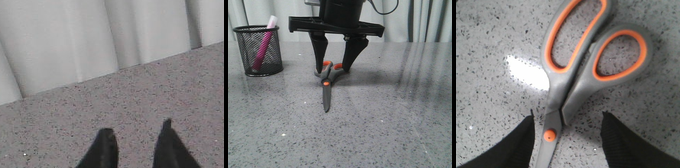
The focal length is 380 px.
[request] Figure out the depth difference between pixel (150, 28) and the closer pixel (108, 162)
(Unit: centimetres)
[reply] That's about 50 centimeters.
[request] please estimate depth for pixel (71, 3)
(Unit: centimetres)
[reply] Pixel (71, 3) sits about 52 centimeters away.
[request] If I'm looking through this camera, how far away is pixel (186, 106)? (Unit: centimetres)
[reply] Depth: 54 centimeters.
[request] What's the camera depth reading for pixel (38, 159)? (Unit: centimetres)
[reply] Somewhere near 50 centimeters.
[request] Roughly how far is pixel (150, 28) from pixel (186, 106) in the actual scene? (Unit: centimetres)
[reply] Approximately 14 centimeters.
